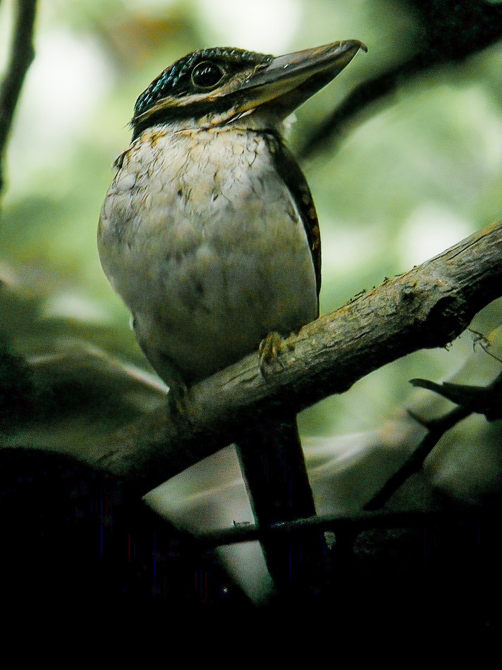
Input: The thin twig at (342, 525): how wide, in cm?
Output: 0.6
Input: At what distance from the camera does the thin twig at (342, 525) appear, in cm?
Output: 35.7
